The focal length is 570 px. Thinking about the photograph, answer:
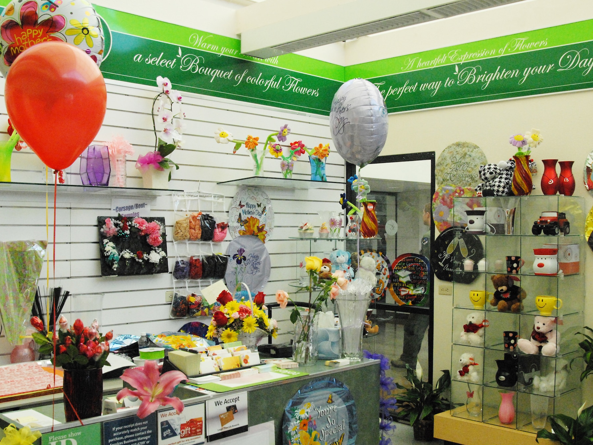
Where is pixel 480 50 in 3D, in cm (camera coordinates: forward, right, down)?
(485, 157, -146)

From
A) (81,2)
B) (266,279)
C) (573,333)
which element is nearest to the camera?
(81,2)

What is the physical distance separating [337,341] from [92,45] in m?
1.99

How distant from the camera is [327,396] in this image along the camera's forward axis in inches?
108

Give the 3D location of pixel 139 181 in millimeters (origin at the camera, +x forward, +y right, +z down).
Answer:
(4238, -1161, -300)

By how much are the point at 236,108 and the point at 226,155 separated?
1.42ft

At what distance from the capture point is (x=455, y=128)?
16.6 feet

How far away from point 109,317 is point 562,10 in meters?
4.09

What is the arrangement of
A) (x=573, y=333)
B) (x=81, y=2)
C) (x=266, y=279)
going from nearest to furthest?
(x=81, y=2), (x=573, y=333), (x=266, y=279)

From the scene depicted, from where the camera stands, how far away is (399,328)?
542 centimetres

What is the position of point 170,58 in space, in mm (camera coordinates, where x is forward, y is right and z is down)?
(4437, -974, -1270)

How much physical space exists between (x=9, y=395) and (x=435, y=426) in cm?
320

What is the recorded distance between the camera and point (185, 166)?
14.8 feet

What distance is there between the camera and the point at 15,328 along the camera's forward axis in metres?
3.44

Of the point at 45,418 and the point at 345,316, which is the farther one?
the point at 345,316

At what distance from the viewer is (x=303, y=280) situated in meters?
5.10

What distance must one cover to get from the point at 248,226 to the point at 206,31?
1.65 meters

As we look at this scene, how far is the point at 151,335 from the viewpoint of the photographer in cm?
356

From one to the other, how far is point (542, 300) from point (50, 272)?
3361 mm

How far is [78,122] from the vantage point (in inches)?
84.8

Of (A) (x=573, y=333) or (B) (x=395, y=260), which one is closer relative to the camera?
(A) (x=573, y=333)

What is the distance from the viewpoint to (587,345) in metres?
4.03
